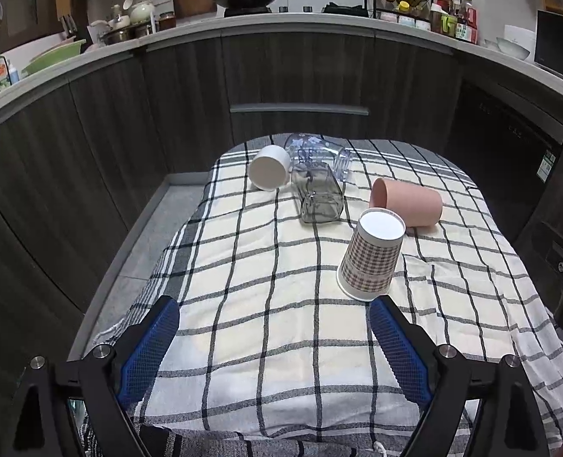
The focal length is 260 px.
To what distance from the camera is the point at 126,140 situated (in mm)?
864

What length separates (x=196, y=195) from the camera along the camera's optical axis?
1260 mm

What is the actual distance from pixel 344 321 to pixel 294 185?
22.2 cm

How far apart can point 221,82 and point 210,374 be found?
1.041m

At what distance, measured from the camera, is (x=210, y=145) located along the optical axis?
114.2 centimetres

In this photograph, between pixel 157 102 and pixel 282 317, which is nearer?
pixel 282 317

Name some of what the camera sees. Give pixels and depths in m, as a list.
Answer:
- pink cup [408, 205]: 0.340 m
- dark cabinets [298, 81]: 0.911 m
- checked paper cup [371, 255]: 0.252 m
- checked cloth [277, 279]: 0.317 m

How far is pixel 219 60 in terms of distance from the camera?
0.858 m

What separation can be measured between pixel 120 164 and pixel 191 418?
0.962 metres

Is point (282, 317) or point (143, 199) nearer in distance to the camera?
point (282, 317)

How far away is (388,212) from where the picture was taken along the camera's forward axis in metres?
0.269

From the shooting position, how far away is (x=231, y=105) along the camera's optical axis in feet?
3.281

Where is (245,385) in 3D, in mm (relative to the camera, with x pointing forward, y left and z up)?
(221, 34, -155)

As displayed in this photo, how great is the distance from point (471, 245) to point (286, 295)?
317 mm

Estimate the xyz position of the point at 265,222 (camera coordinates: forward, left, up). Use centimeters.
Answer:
(39.5, 2.5, 1.0)

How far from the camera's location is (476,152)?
2.479 feet

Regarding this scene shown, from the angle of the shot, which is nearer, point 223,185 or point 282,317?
point 282,317

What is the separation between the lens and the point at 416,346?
0.237 feet
